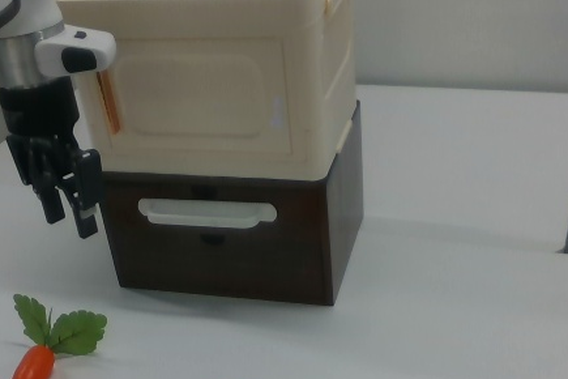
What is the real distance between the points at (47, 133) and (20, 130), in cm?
2.8
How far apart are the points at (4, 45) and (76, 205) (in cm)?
17.9
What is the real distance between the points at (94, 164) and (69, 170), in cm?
4.3
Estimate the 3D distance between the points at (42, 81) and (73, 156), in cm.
7.9
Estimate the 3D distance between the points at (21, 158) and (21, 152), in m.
0.007
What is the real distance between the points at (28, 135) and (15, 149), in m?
0.088
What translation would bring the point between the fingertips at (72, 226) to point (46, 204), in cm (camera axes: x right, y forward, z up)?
-3.0, 0.3, 2.5
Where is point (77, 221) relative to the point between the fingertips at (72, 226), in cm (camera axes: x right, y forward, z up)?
1.3, -4.0, 0.4
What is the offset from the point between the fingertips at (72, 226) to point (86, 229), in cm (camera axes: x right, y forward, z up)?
2.3, -3.8, -0.4
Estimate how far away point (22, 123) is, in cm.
79.3
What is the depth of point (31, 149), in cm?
83.9
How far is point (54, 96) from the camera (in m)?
0.787
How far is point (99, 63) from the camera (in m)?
0.767
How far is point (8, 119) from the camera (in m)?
0.803
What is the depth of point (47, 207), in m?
0.896
